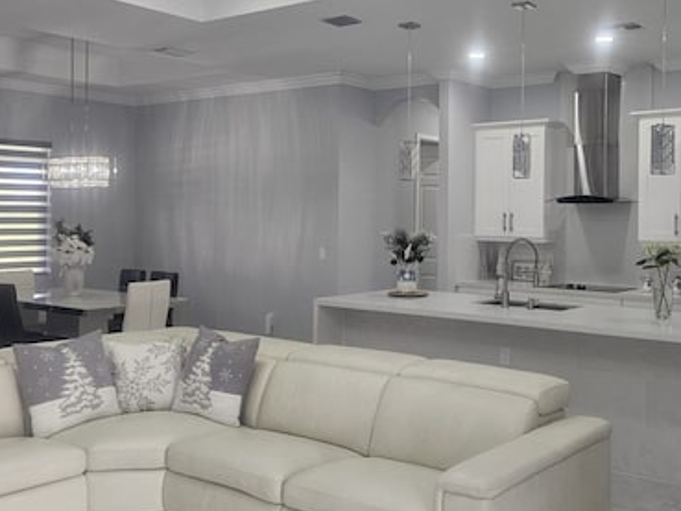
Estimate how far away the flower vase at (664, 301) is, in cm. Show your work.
Endpoints: (663, 276), (663, 321)
Physical size ≈ 24.8 cm
Size in pixels = 321 − 276 = 45 px
Focal length ≈ 810 px
Distance from the camera = focal length × physical size / size in pixels = 810 × 24.8 / 45 = 446.4 cm
